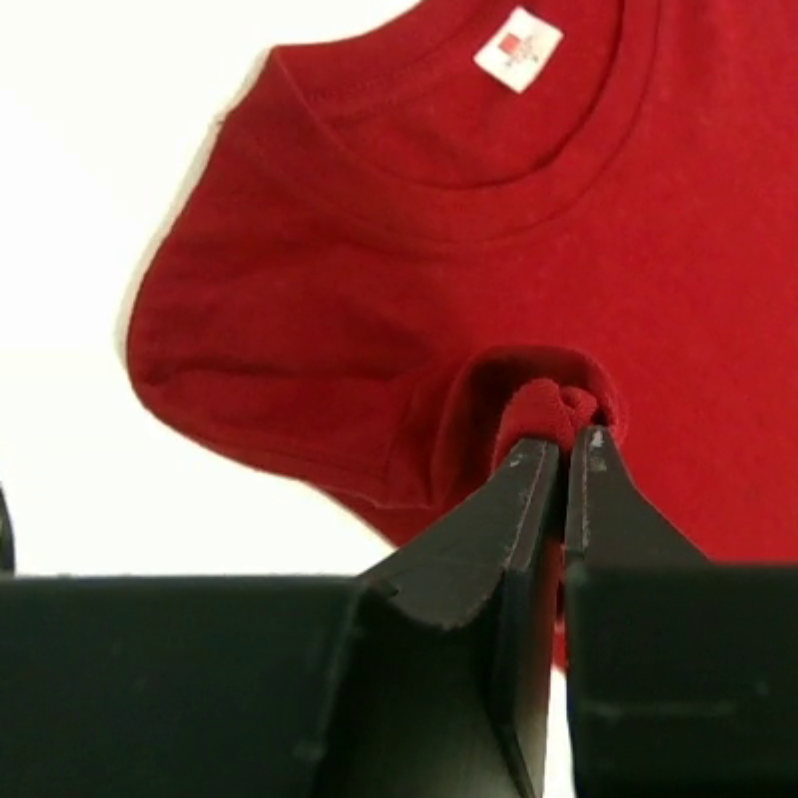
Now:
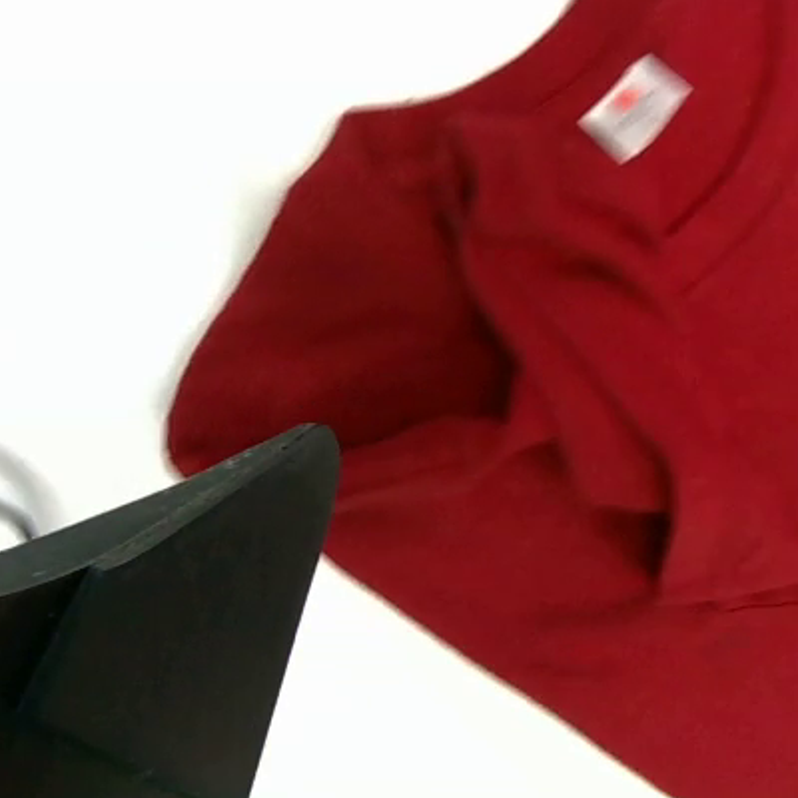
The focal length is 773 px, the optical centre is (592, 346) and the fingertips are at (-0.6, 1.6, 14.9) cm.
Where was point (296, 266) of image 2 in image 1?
[232, 191]
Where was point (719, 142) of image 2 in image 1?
[585, 81]
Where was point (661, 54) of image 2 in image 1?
[533, 7]
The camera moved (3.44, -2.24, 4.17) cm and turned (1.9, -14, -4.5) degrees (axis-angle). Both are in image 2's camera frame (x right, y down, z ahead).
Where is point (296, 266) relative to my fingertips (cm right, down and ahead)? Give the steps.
Match in image 1: (232, 191)
Lens distortion: small
Corrected for the turn = (232, 191) rotated by (-1.9, 14, 4.5) degrees = (454, 210)
Disparity in x = 454 - 296 = 158 px
Pixels from centre = 454 - 592 = -138 px
Depth = (focal length * move right - pixels from centre * move ahead) / disparity = (773 * 3.44 - (-138) * 4.17) / 158 = (2659.12 - (-575.46)) / 158 = 3234.58 / 158 = 20.5 cm
Right of the camera = (x - centre x) * depth / focal length = (296 - 592) * 20.5 / 773 = -7.8 cm
Down from the camera = (y - centre y) * depth / focal length = (266 - 346) * 20.5 / 773 = -2.1 cm
From the fingertips = (right, down, depth) - fingertips = (-7.8, -2.1, 20.5) - (-0.6, 1.6, 14.9) = (-7.2, -3.7, 5.6) cm
Between the fingers? no
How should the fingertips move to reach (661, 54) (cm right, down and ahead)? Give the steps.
Match in image 1: (533, 7)
Lens distortion: small
Corrected for the turn = (533, 7) rotated by (-1.9, 14, 4.5) degrees = (749, 36)
Disparity in x = 749 - 661 = 88 px
Pixels from centre = 749 - 592 = 157 px
Depth = (focal length * move right - pixels from centre * move ahead) / disparity = (773 * 3.44 - 157 * 4.17) / 88 = (2659.12 - 654.69) / 88 = 2004.43 / 88 = 22.8 cm
Right of the camera = (x - centre x) * depth / focal length = (661 - 592) * 22.8 / 773 = 2.0 cm
Down from the camera = (y - centre y) * depth / focal length = (54 - 346) * 22.8 / 773 = -8.6 cm
From the fingertips = (right, down, depth) - fingertips = (2.0, -8.6, 22.8) - (-0.6, 1.6, 14.9) = (2.6, -10.2, 7.9) cm
Between the fingers? no
